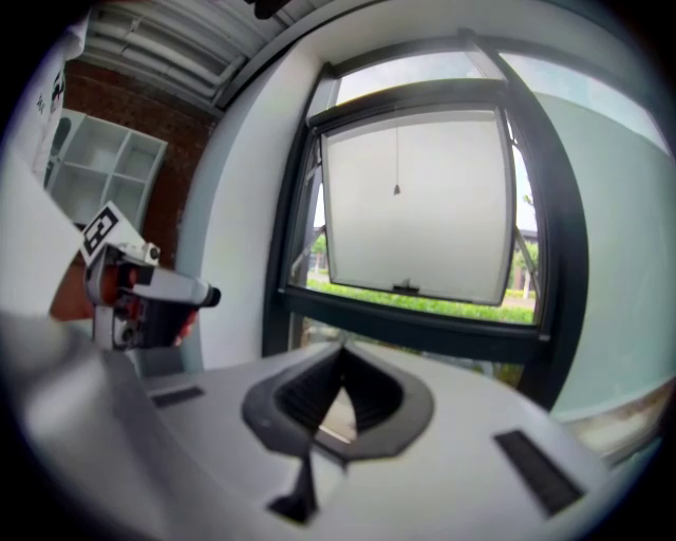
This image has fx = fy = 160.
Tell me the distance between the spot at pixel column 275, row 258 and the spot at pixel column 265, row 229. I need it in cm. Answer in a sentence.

The straight-line distance between the spot at pixel column 275, row 258 and the spot at pixel column 265, row 229 is 12.0 centimetres.

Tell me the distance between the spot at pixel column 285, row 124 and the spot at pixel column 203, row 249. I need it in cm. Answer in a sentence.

The straight-line distance between the spot at pixel column 285, row 124 and the spot at pixel column 203, row 249 is 65.9 centimetres.

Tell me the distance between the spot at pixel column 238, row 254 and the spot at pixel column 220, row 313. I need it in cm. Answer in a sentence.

The straight-line distance between the spot at pixel column 238, row 254 and the spot at pixel column 220, row 313 is 21.1 centimetres.

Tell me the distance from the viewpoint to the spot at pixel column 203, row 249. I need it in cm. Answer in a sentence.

From the viewpoint of this photo, the spot at pixel column 203, row 249 is 39.3 centimetres away.

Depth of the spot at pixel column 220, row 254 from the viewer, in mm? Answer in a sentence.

The range from the camera to the spot at pixel column 220, row 254 is 438 millimetres.

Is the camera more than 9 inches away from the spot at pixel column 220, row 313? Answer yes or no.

Yes.

